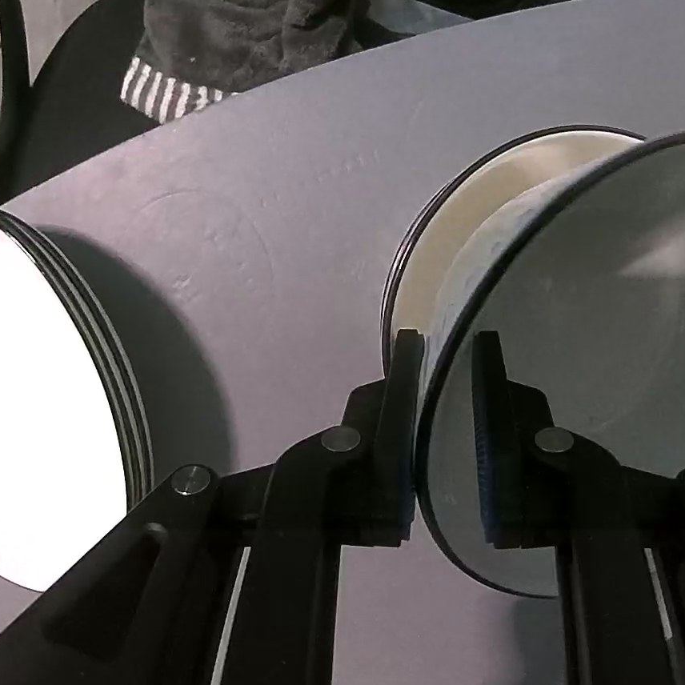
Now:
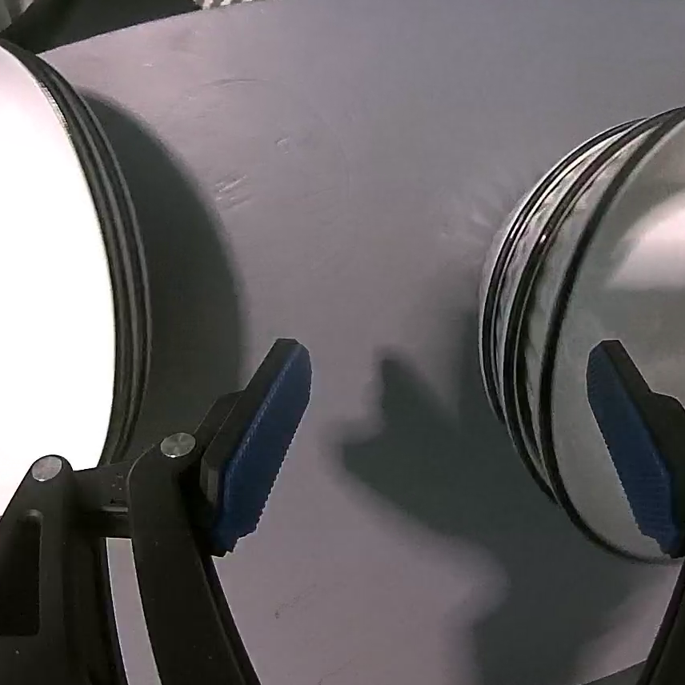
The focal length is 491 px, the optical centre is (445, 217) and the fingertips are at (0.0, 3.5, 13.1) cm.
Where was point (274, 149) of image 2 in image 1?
[210, 246]
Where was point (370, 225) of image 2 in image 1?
[302, 293]
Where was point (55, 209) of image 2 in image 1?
[44, 339]
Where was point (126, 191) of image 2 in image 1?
[99, 308]
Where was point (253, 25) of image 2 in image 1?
[173, 142]
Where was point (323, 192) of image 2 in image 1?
[258, 274]
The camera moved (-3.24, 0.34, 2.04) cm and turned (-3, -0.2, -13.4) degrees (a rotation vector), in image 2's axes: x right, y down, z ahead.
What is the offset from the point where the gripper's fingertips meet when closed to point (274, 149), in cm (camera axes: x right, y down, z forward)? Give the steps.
Same point in image 1: (210, 246)
Lens distortion: too large to triangulate
Estimated depth ≈ 15.3 cm
Right of the camera ≈ -5.6 cm
Down from the camera ≈ -2.2 cm
Offset = (right, down, depth) - fingertips = (-5.6, -2.2, 15.3) - (0.0, 3.5, 13.1) = (-5.6, -5.7, 2.2) cm
Between the fingers? no
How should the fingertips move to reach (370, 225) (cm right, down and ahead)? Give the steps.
Same point in image 1: (302, 293)
Lens distortion: small
Corrected for the turn = (302, 293) rotated by (3, 0.2, 13.4) degrees = (294, 232)
Parallax in x = 294 - 370 = -76 px
Pixels from centre = 294 - 445 = -151 px
Depth = (focal length * move right - pixels from centre * move ahead) / parallax = (491 * (-3.24) - (-151) * 2.04) / (-76) = (-1590.84 - (-308.04)) / (-76) = -1282.8 / (-76) = 16.9 cm
Right of the camera = (x - centre x) * depth / focal length = (370 - 445) * 16.9 / 491 = -2.6 cm
Down from the camera = (y - centre y) * depth / focal length = (225 - 217) * 16.9 / 491 = 0.3 cm
Offset = (right, down, depth) - fingertips = (-2.6, 0.3, 16.9) - (0.0, 3.5, 13.1) = (-2.6, -3.2, 3.8) cm
Between the fingers? no
